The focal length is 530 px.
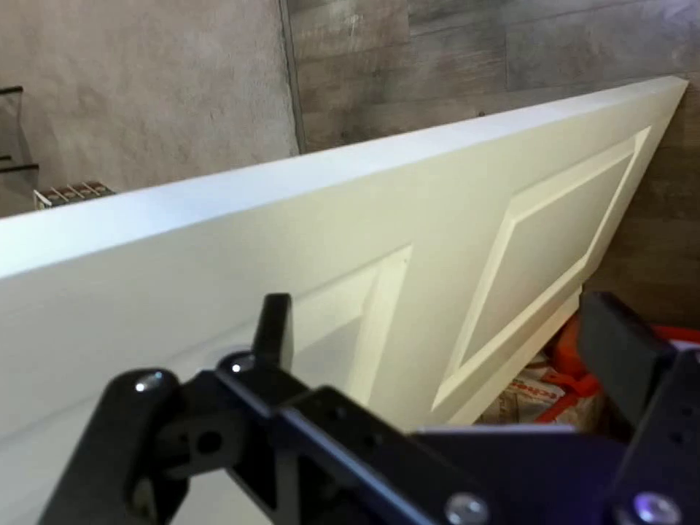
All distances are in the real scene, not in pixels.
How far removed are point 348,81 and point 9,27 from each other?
92.55 inches

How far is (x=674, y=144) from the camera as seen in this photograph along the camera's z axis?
46.25 inches

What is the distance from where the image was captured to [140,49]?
2.23m

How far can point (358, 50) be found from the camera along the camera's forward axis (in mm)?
1600

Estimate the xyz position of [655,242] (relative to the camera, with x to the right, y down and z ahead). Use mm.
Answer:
(705, -46, 1253)

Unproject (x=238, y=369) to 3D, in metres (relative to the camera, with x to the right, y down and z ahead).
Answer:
(-0.023, 0.022, 0.112)

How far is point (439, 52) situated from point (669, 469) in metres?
1.51

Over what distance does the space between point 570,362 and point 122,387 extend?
1217mm

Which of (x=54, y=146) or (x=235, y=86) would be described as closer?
(x=235, y=86)

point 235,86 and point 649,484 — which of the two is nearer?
point 649,484

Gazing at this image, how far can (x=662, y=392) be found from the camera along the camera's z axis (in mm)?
102

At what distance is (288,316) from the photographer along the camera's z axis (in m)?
0.14

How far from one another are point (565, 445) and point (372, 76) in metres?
1.61

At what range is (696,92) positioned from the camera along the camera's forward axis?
3.698ft

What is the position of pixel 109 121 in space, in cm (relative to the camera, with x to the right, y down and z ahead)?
(-115.7, -68.0, 255.4)

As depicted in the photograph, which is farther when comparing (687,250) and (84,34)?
(84,34)

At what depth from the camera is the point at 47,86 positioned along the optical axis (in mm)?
2810

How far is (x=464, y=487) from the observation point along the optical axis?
0.07 m

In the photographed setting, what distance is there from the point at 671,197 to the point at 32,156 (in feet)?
10.95

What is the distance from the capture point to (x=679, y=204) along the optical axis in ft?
3.94

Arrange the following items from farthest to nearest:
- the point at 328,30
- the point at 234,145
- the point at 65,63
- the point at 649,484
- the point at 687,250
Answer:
1. the point at 65,63
2. the point at 234,145
3. the point at 328,30
4. the point at 687,250
5. the point at 649,484

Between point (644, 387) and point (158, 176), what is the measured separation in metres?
2.56

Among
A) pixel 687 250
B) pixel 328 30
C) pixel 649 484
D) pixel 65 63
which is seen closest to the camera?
pixel 649 484
